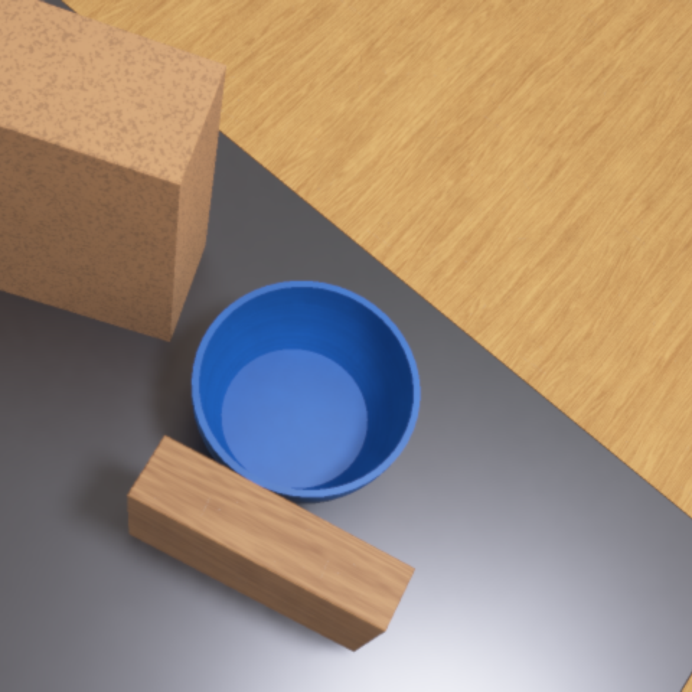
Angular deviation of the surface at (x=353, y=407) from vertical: 90 deg
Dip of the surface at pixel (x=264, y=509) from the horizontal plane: 0 deg
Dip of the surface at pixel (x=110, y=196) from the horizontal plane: 90 deg
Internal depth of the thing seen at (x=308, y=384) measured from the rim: 6.3 centimetres
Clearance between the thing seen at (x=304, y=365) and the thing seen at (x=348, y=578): 0.9 centimetres
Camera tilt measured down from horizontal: 66 deg
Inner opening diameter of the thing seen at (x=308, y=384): 12.9 centimetres
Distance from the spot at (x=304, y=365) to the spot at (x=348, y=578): 18.4 centimetres
